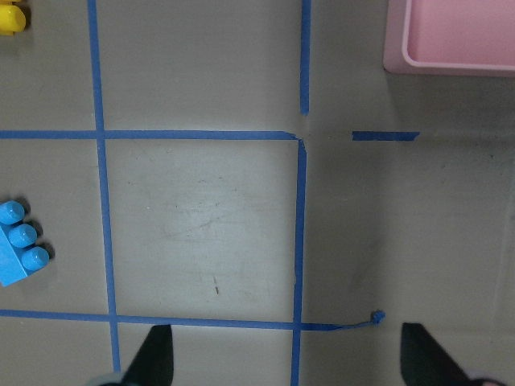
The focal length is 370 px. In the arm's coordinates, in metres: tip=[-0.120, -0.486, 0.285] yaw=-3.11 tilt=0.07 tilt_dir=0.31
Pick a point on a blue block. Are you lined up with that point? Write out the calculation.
Blue block: pixel (18, 252)
Going straight down, the gripper lands at: (287, 210)
Offset right in the image ≈ -0.326 m
Offset up in the image ≈ -0.045 m
Image right, in the arm's axes = (cos(yaw), sin(yaw)) = (cos(-3.11), sin(-3.11)) = (-1.000, -0.032)
Image up, in the arm's axes = (-sin(yaw), cos(yaw)) = (0.032, -1.000)
Move = offset right × image right + offset up × image up = -0.326 × (-1.000, -0.032) + (-0.045) × (0.032, -1.000) = (0.325, 0.055) m
Goal = tip + move = (-0.120, -0.486) + (0.325, 0.055) = (0.205, -0.431) m
Length of the move = √(0.325² + 0.055²) = 0.330 m
Lined up (within 0.02 m)? 0.330 ≥ 0.02, so no
